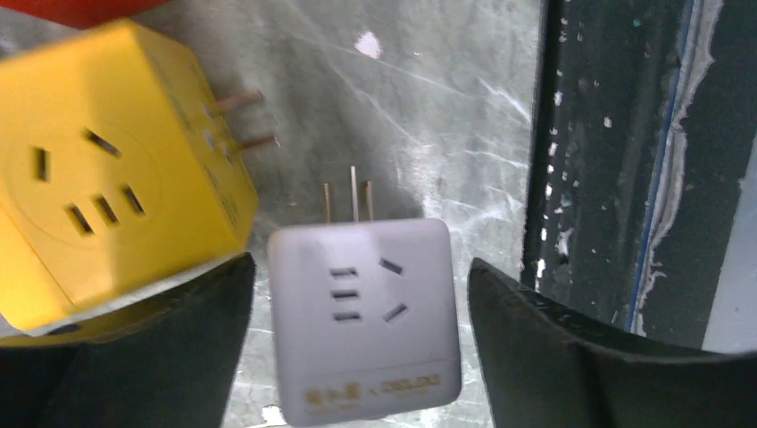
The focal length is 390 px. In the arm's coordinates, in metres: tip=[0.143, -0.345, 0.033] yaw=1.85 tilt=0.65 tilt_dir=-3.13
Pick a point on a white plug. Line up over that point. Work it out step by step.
White plug: at (364, 319)
Spot straight below the gripper: (361, 261)
Offset right in the picture ~ -0.005 m
Offset up in the picture ~ -0.005 m
Picture right, in the arm's axes = (cos(yaw), sin(yaw)) = (cos(1.85), sin(1.85)) = (-0.276, 0.961)
Picture up, in the arm's axes = (-sin(yaw), cos(yaw)) = (-0.961, -0.276)
Move = offset right * picture right + offset up * picture up = -0.005 * (-0.276, 0.961) + (-0.005) * (-0.961, -0.276) = (0.006, -0.003) m
Target = tip + move = (0.143, -0.345) + (0.006, -0.003) = (0.149, -0.348) m
Distance to move = sqrt(0.006**2 + (-0.003)**2) = 0.007 m
Lined up already (within 0.02 m)? 0.007 < 0.02, so yes
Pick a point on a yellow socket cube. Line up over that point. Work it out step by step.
Yellow socket cube: at (107, 214)
Spot straight below the gripper: (361, 261)
Offset right in the picture ~ -0.068 m
Offset up in the picture ~ 0.031 m
Picture right, in the arm's axes = (cos(yaw), sin(yaw)) = (cos(1.85), sin(1.85)) = (-0.276, 0.961)
Picture up, in the arm's axes = (-sin(yaw), cos(yaw)) = (-0.961, -0.276)
Move = offset right * picture right + offset up * picture up = -0.068 * (-0.276, 0.961) + 0.031 * (-0.961, -0.276) = (-0.011, -0.074) m
Target = tip + move = (0.143, -0.345) + (-0.011, -0.074) = (0.132, -0.419) m
Distance to move = sqrt((-0.011)**2 + (-0.074)**2) = 0.075 m
Lined up already (within 0.02 m)? 0.075 >= 0.02, so no
